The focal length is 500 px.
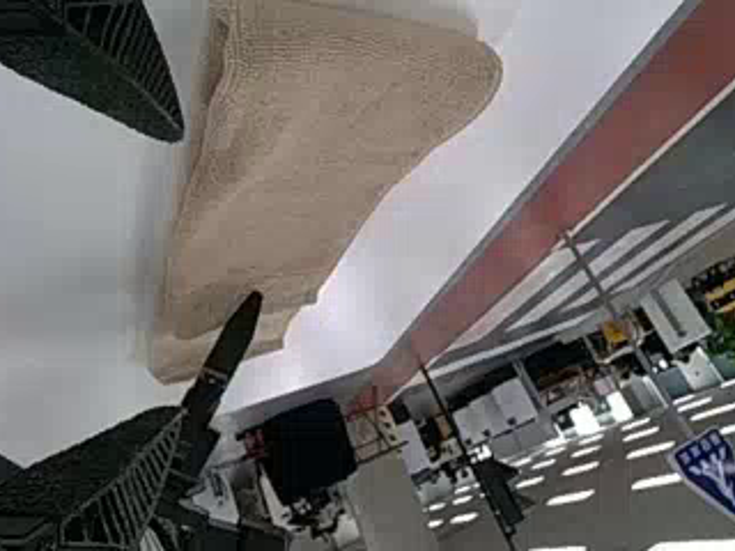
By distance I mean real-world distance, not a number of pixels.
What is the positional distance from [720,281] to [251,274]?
9.49m

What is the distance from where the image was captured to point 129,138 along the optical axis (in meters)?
0.30

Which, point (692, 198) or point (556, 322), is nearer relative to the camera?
point (692, 198)

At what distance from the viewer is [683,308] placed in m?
6.77

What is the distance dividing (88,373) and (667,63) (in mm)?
2400

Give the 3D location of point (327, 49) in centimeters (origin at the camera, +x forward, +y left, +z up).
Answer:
(27.7, 2.2, 12.6)

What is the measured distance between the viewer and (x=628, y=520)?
246.49 inches

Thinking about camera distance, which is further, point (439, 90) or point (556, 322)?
point (556, 322)

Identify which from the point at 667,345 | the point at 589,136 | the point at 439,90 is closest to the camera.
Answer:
the point at 439,90

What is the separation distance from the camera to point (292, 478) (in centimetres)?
493.9

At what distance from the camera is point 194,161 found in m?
0.32

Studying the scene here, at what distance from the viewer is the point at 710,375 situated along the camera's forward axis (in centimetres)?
1127.3

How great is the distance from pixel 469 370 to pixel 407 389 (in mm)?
1406

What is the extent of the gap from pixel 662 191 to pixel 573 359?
6106 millimetres

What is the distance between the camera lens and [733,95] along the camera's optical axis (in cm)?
261.2

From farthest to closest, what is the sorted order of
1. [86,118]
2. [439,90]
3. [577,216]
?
[577,216], [439,90], [86,118]

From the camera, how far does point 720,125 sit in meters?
2.94

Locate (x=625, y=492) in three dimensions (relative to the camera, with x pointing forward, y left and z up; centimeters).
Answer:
(733.4, -390.0, -328.1)

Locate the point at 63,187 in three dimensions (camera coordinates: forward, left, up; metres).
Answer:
(0.309, 0.187, 0.054)

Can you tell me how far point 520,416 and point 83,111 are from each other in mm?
9538

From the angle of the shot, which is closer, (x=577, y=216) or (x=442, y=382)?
(x=577, y=216)

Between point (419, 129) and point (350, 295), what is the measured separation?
31.3 cm

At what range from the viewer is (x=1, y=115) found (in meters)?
0.25
